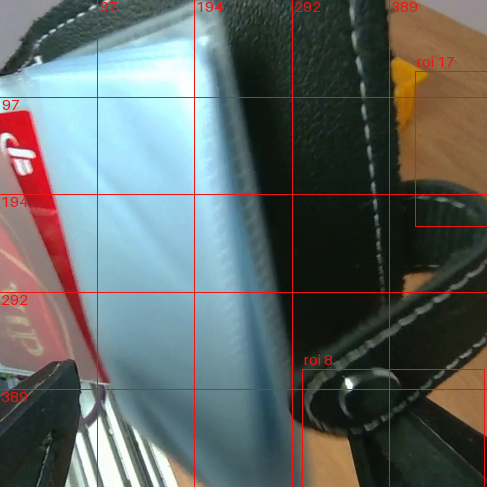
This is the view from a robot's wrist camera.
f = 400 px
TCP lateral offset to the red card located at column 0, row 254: Left by 6.0 cm
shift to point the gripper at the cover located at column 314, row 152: Right by 1.6 cm; up by 5.7 cm
